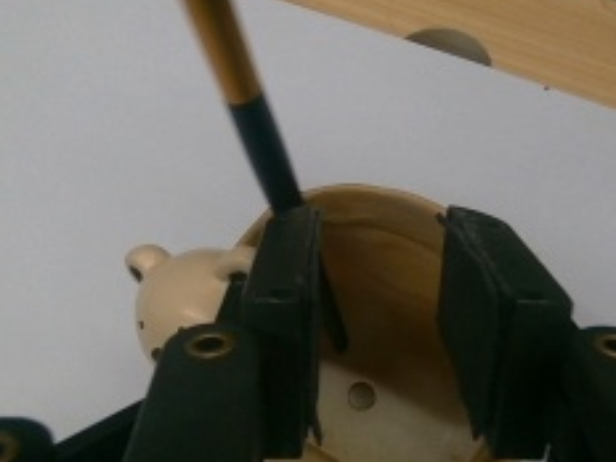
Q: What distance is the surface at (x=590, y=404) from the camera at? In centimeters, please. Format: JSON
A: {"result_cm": 6.3}
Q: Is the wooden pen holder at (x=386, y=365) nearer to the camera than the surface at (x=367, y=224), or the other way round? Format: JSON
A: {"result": "surface at (x=367, y=224)"}
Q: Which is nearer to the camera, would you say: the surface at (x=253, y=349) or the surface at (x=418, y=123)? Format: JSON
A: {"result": "surface at (x=253, y=349)"}
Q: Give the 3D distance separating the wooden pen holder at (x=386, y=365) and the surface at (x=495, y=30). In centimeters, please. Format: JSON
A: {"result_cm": 20.9}
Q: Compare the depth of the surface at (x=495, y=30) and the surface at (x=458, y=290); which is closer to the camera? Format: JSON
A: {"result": "surface at (x=458, y=290)"}
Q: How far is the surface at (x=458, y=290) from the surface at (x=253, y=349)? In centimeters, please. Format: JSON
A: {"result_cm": 4.1}
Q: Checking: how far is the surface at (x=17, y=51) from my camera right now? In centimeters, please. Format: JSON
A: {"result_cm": 28.2}
